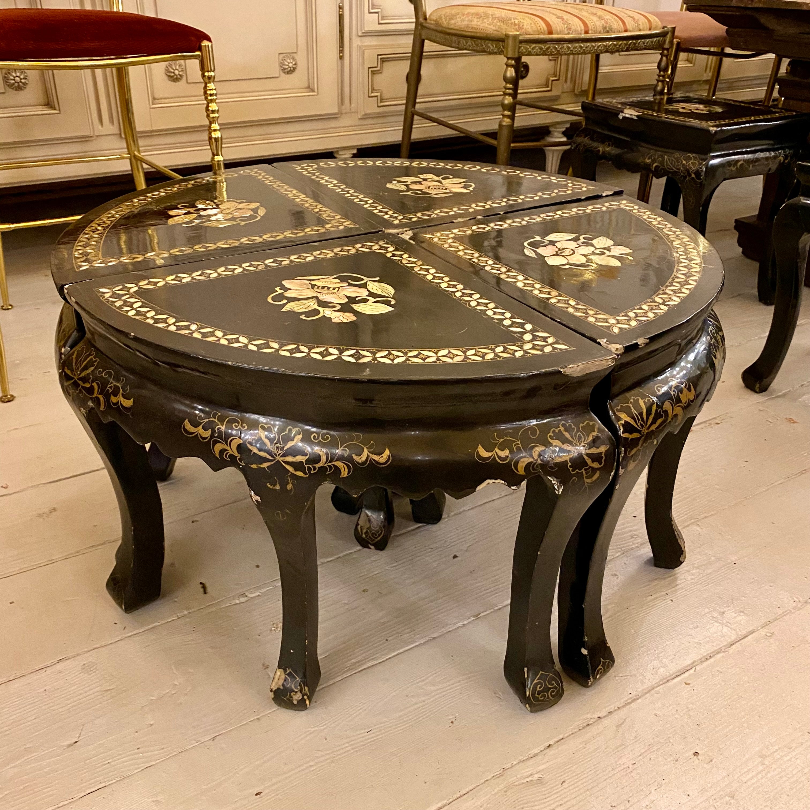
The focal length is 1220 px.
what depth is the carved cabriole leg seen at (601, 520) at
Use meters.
1.25 meters
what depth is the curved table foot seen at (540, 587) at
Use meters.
1.24 meters
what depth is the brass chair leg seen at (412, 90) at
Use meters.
2.72 meters
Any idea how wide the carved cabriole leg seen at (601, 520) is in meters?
0.10 meters
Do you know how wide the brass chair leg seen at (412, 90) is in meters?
0.02 meters
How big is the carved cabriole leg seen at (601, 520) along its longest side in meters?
0.41 meters
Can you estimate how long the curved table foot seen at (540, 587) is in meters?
0.29 meters
